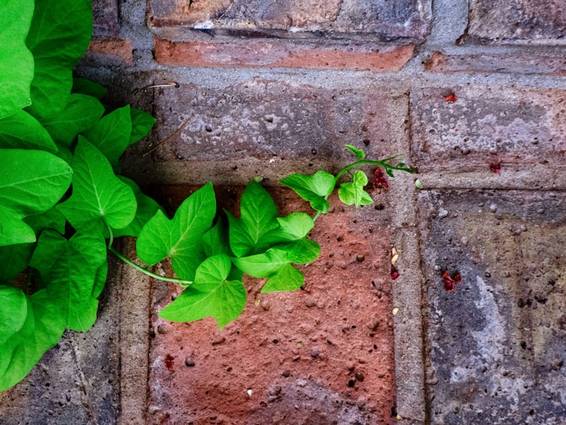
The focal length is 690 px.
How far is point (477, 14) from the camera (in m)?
0.522
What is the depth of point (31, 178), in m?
0.443
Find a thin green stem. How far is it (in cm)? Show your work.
Pixel: (147, 271)
Opposite edges: (109, 249), (186, 286)
Size in pixels = sqrt((186 - 109)**2 + (286 - 249)**2) = 85 px
Actual size ~ 6.5 cm
Depth = focal length * actual size / size in pixels = 690 * 6.5 / 85 = 52.8 cm
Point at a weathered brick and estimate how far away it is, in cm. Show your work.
Pixel: (276, 123)
Opposite edges: (158, 123), (405, 123)
Size in pixels = 405 - 158 = 247 px
Actual size ~ 20.5 cm
Depth = focal length * actual size / size in pixels = 690 * 20.5 / 247 = 57.3 cm
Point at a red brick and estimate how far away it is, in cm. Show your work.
Pixel: (283, 54)
Opposite edges: (154, 49), (410, 56)
Size in pixels = sqrt((410 - 154)**2 + (56 - 49)**2) = 256 px
Actual size ~ 20.6 cm
Depth = focal length * actual size / size in pixels = 690 * 20.6 / 256 = 55.5 cm
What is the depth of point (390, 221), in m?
0.572
